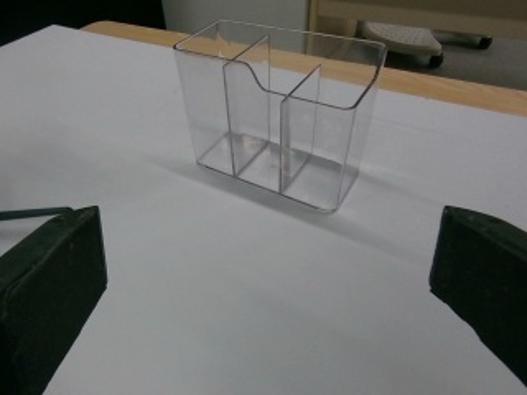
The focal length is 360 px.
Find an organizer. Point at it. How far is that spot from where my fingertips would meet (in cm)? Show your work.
Where the fingertips would meet: at (262, 224), depth ≈ 11.2 cm
Organizer: at (300, 102), depth ≈ 20.9 cm
Ahead = object depth − fingertip depth = 20.9 − 11.2 = 9.7 cm
Right of the fingertips ≈ 3.0 cm
Down from the fingertips ≈ -6.4 cm
Total distance = √(ahead² + right² + down²) = √(9.7² + 3.0² + (-6.4)²) = 12.0 cm
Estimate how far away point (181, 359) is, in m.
0.19
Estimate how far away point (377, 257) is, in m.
0.23
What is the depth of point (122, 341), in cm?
19.9
